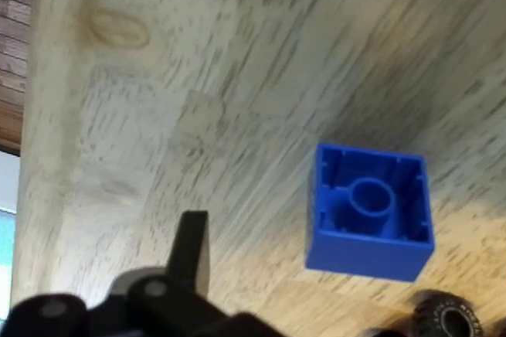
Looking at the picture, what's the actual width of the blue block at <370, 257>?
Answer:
3.1 cm.
